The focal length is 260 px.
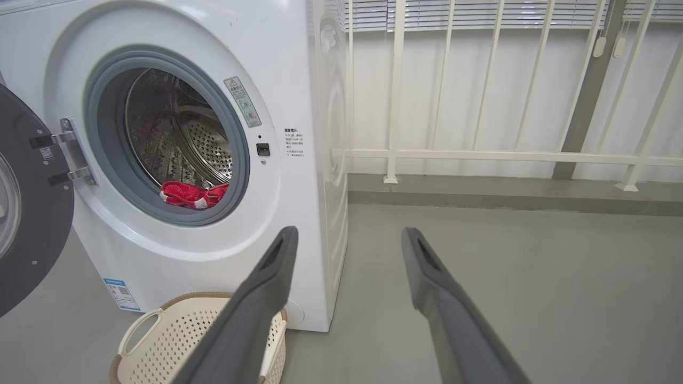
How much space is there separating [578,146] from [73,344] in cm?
198.5

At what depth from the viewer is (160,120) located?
73.1cm

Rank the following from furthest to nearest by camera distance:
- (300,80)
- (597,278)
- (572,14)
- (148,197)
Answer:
1. (572,14)
2. (597,278)
3. (148,197)
4. (300,80)

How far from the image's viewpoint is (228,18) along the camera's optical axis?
36.6cm

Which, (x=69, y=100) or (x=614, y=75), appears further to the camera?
(x=614, y=75)

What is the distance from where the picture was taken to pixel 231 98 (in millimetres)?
431

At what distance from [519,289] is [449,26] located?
101.9 cm

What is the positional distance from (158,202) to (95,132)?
0.583 ft

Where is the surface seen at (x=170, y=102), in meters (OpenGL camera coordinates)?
(-0.496, 0.257, -0.745)

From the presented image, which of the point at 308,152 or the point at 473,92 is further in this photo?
the point at 473,92

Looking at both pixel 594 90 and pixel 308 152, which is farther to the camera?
pixel 594 90

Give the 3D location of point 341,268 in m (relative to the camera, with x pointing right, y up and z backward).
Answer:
(0.001, -0.232, -0.779)

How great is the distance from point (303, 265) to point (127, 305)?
520mm

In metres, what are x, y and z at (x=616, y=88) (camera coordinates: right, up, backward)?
(1.213, 0.449, -1.083)

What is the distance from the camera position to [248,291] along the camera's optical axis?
6.7cm

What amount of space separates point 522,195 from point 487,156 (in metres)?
0.224

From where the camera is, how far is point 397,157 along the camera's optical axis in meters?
1.240

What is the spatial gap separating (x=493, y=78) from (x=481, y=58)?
0.348 ft

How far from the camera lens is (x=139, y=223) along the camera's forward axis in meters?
0.565

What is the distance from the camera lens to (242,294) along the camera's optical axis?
0.218 ft

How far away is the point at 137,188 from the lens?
1.824 ft

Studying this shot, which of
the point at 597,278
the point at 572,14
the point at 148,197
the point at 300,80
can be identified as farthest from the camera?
the point at 572,14

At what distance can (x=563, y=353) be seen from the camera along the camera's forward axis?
0.541 meters
